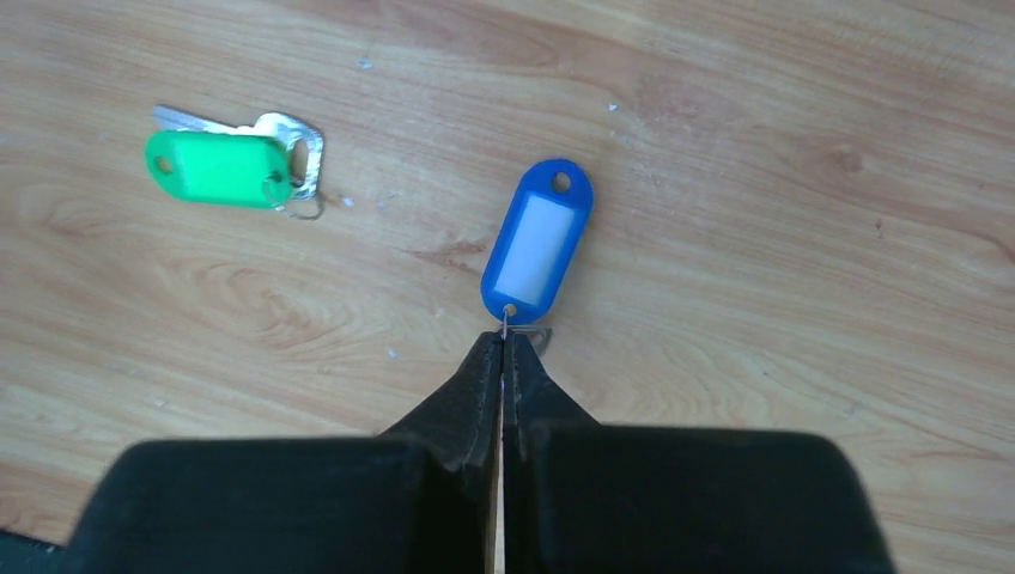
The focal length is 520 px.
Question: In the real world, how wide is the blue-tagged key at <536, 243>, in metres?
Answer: 0.022 metres

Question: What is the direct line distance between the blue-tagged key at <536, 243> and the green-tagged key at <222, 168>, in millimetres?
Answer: 96 millimetres

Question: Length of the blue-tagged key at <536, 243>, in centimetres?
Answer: 5.1 centimetres

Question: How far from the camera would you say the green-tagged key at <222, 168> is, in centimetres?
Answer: 15.1 centimetres

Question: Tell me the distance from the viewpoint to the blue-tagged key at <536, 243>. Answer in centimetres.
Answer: 15.1 centimetres

